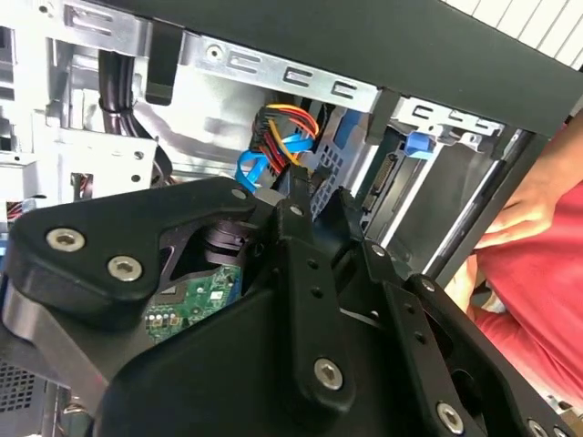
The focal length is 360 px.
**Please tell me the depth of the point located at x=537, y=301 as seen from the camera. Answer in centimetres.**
65.9

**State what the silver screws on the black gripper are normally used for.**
Fastening parts together.

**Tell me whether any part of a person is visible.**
Yes, part of a person can be seen on the right side.

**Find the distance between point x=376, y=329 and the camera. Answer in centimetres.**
9.1

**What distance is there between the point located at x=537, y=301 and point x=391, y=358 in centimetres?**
73.4

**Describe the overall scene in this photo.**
A black gripper with visible screws reaches over the inside of an open computer case with a silver metal frame. Bundled wires and a green circuit board can be seen inside. At the right, a person in red clothing is partly in view.

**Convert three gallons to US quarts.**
Three US gallons equal 12 quarts.

